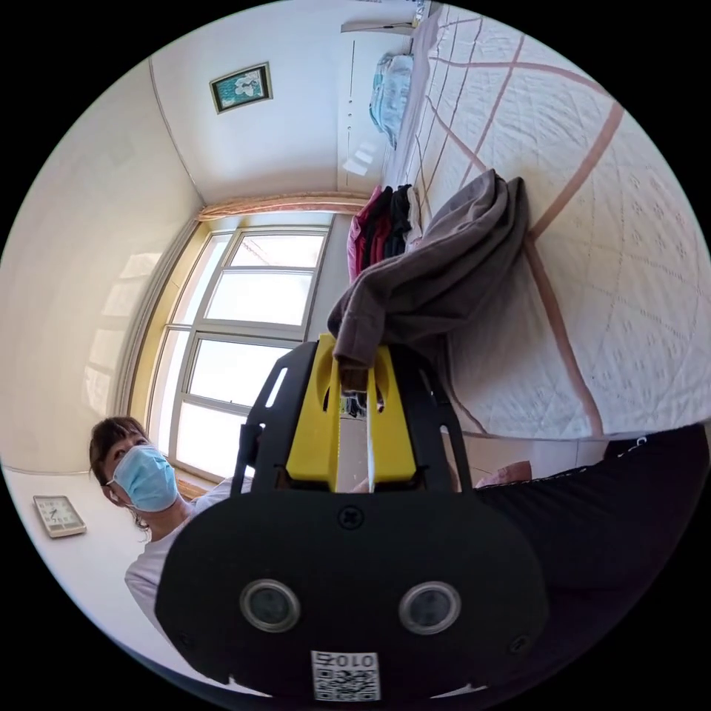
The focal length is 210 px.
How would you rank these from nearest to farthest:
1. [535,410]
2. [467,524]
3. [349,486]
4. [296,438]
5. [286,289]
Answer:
[467,524] < [296,438] < [535,410] < [349,486] < [286,289]

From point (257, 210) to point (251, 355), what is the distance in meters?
1.547

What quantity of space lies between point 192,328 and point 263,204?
1.458 metres

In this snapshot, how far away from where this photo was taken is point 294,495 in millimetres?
48

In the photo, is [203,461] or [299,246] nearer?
[203,461]

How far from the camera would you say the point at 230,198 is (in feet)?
5.562

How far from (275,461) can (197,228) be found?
3.026 meters

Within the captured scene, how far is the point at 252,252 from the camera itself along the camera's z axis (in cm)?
197.5

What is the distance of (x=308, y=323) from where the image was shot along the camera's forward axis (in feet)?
5.333

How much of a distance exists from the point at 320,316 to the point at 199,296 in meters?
1.470

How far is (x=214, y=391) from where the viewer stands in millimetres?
1582

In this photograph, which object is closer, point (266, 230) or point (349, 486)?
point (349, 486)

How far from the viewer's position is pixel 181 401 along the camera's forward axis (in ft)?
4.882

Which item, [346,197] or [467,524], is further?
[346,197]

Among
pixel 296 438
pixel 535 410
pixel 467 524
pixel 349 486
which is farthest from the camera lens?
pixel 349 486

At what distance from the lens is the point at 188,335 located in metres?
1.678

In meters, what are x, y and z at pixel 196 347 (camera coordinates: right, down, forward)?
(-1.530, -0.141, 1.649)

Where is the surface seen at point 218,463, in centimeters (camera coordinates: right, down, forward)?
(-117.2, 85.8, 141.6)

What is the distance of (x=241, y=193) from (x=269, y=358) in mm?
1942

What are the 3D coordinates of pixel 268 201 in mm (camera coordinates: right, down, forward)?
(-915, -1684, 1679)

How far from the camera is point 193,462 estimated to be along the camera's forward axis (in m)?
1.391

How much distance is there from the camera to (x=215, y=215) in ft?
5.549

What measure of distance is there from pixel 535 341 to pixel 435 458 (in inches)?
3.98
